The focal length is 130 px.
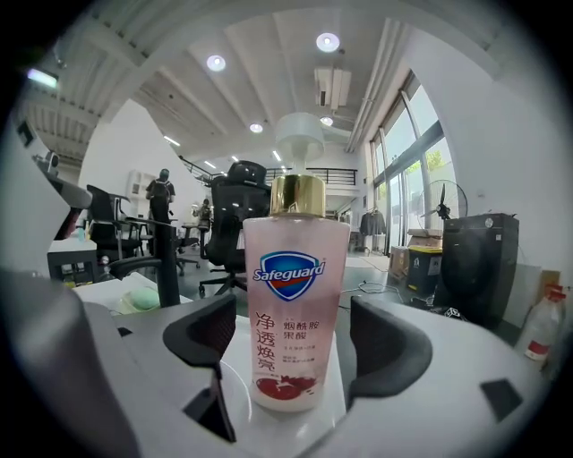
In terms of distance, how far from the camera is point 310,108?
455.4 centimetres

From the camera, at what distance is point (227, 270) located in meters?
1.020

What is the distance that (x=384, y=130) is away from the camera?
11.909 feet

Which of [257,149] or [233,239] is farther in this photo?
[257,149]

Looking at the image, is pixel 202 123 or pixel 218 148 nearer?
pixel 202 123

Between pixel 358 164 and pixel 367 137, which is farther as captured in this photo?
pixel 358 164

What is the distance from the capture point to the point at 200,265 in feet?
6.644

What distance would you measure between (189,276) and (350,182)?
7.047 metres

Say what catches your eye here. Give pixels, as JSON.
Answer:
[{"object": "bottle", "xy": [294, 303]}]

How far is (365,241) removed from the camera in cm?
507.3

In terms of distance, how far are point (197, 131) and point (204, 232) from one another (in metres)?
8.255

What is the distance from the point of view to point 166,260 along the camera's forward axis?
189mm

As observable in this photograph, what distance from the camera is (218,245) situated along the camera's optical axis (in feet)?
3.169

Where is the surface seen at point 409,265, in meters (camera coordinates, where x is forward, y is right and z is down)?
(1.530, 1.721, 0.486)

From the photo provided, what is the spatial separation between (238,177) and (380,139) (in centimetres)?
557.0

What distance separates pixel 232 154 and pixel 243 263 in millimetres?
7511

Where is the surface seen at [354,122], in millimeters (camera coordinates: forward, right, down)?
(4476, 2769, -4600)

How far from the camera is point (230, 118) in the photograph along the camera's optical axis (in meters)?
5.275
